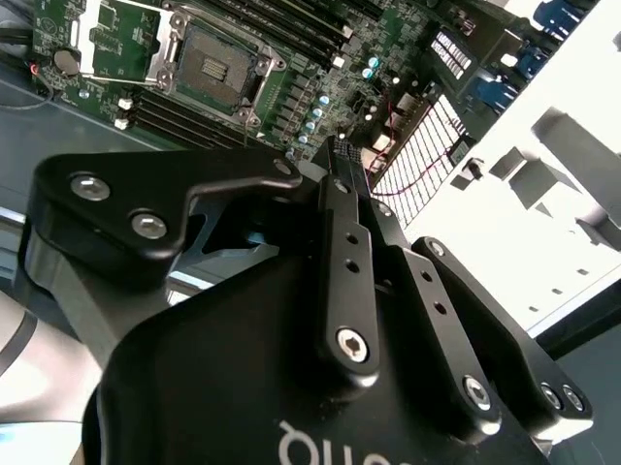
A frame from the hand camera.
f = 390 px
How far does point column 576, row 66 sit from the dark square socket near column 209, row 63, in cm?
25.8 cm
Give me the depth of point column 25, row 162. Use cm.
27.9 cm
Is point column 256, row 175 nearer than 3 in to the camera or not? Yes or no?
no
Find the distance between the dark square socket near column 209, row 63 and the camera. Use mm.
316 mm
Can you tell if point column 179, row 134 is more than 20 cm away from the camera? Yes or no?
yes
